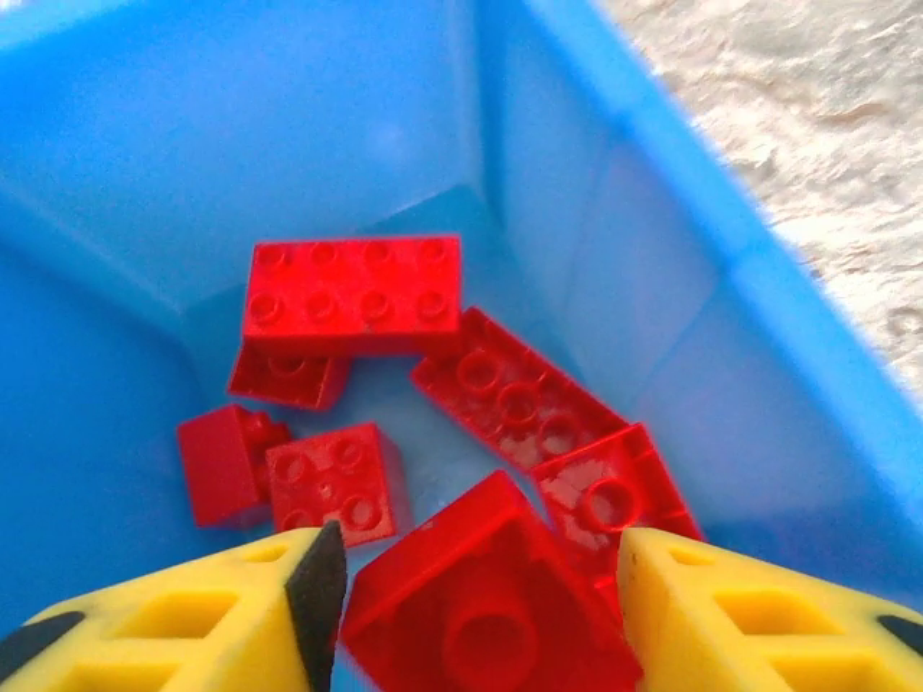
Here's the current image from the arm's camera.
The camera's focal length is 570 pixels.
Would a small pan to the right move the blue bin at (649, 244) closer to the edge of the picture?
A. yes
B. no
=> B. no
After a quarter turn to the left, which edge would the blue bin at (649, 244) be closer to, the bottom or top?
A. bottom
B. top
=> B. top
